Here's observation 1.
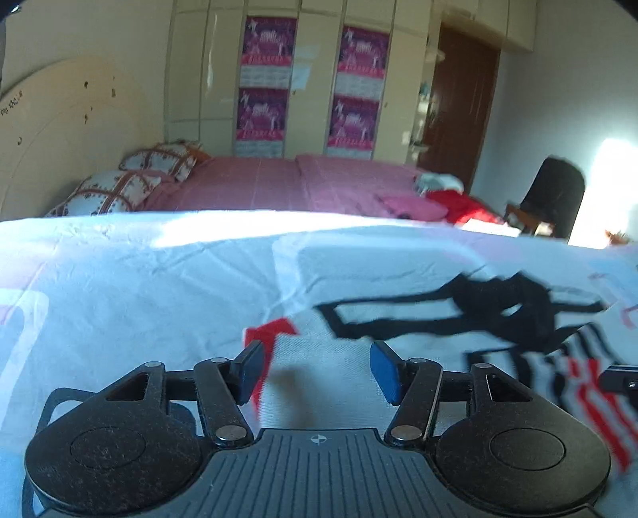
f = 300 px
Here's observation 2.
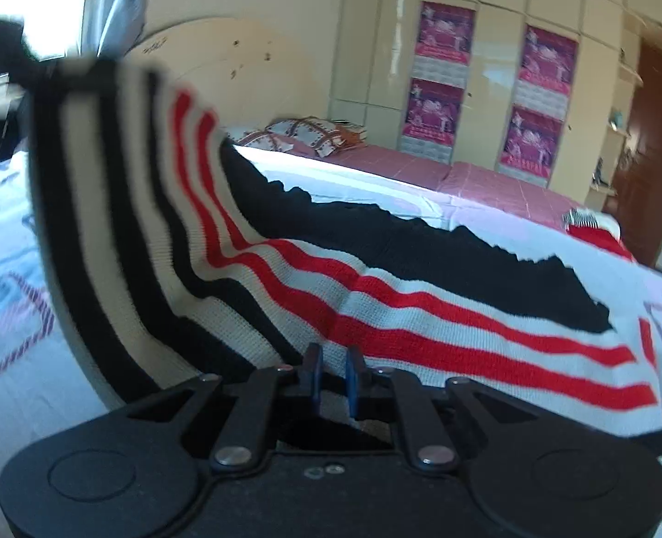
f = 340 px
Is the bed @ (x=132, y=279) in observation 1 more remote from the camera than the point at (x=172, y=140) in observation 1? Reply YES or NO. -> NO.
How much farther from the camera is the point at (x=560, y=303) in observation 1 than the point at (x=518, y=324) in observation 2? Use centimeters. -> 7
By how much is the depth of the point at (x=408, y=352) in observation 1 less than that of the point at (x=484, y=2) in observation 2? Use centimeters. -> 150
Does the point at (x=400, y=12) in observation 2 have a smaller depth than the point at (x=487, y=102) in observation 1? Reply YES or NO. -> YES.
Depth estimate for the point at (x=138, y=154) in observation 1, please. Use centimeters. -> 132
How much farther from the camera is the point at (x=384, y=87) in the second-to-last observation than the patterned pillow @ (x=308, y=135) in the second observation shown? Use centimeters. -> 40
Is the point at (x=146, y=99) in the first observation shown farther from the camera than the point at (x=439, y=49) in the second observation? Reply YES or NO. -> NO.
